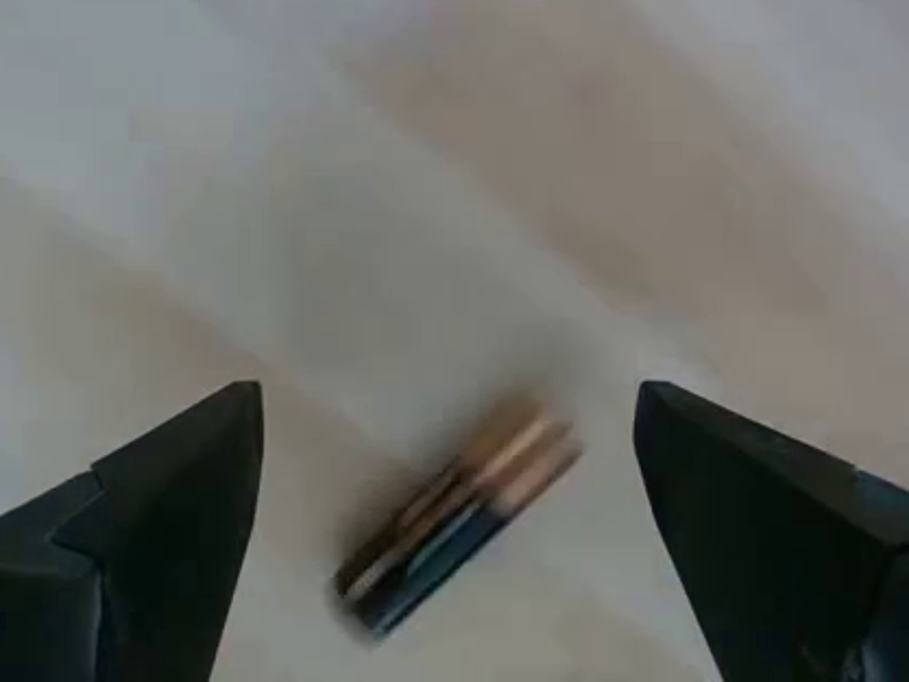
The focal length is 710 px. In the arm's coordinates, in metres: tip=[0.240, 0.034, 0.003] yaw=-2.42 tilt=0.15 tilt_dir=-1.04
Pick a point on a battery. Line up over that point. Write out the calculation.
Battery: pixel (454, 508)
Going straight down, the gripper lands at: (440, 389)
Offset right in the picture ≈ 0.003 m
Offset up in the picture ≈ -0.020 m
Picture right, in the arm's axes = (cos(yaw), sin(yaw)) = (cos(-2.42), sin(-2.42)) = (-0.751, -0.661)
Picture up, in the arm's axes = (-sin(yaw), cos(yaw)) = (0.661, -0.751)
Move = offset right × picture right + offset up × picture up = 0.003 × (-0.751, -0.661) + (-0.020) × (0.661, -0.751) = (-0.015, 0.013) m
Target = tip + move = (0.240, 0.034) + (-0.015, 0.013) = (0.225, 0.047) m
Distance to move = √((-0.015)² + 0.013²) = 0.01985 m
Lined up before moving (within 0.02 m)? 0.01985 < 0.02, so yes
